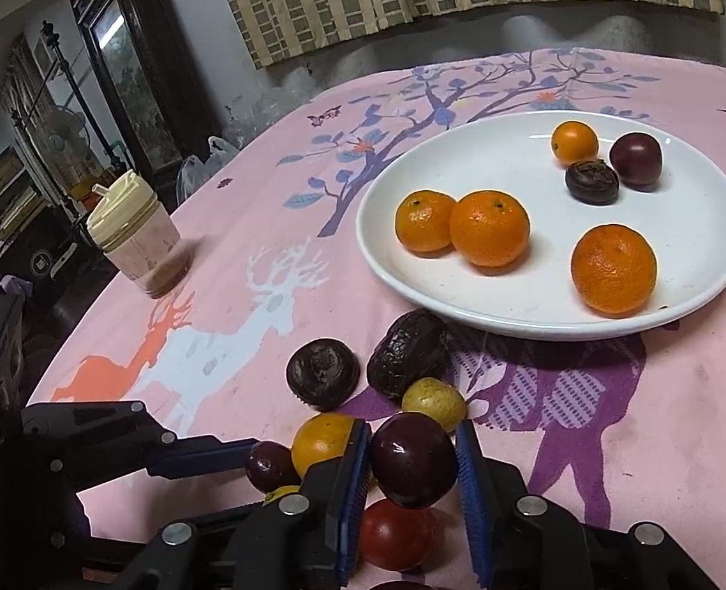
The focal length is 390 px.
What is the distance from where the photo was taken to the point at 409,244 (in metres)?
0.238

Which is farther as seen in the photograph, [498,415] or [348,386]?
[348,386]

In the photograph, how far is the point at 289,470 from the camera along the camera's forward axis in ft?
0.523

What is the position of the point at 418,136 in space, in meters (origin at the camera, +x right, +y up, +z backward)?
(0.057, 0.179, -0.413)

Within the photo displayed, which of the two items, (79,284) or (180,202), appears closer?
(180,202)

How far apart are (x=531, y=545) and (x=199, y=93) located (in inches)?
71.24

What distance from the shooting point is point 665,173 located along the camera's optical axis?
0.716ft

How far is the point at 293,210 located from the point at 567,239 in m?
0.261

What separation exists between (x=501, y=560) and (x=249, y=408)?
0.187 meters

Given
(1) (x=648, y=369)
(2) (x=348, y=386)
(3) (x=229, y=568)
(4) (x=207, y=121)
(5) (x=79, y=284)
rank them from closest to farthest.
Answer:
(3) (x=229, y=568), (1) (x=648, y=369), (2) (x=348, y=386), (4) (x=207, y=121), (5) (x=79, y=284)

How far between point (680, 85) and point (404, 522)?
583 mm

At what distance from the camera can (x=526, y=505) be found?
0.232ft

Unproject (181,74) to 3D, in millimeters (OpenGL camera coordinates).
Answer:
(-776, 920, -1322)

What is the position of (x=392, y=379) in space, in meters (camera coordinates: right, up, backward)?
(0.013, -0.036, -0.166)

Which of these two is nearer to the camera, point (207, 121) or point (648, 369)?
point (648, 369)

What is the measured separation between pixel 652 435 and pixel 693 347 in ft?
0.174

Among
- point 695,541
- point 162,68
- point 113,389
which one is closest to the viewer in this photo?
point 695,541

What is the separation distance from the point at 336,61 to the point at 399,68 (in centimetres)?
22.3

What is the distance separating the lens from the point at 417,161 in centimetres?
30.7

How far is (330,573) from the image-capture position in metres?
0.061

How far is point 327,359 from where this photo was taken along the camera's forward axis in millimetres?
199

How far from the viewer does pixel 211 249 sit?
399 mm

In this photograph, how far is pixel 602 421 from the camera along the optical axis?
0.137 meters
